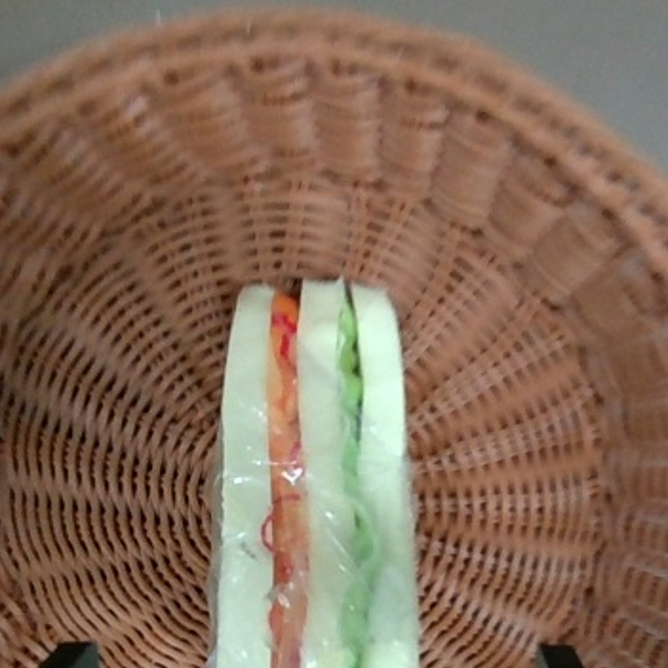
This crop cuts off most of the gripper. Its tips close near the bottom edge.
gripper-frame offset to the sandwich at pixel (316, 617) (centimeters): left by 0.2; up by 0.6; forward by 0.7
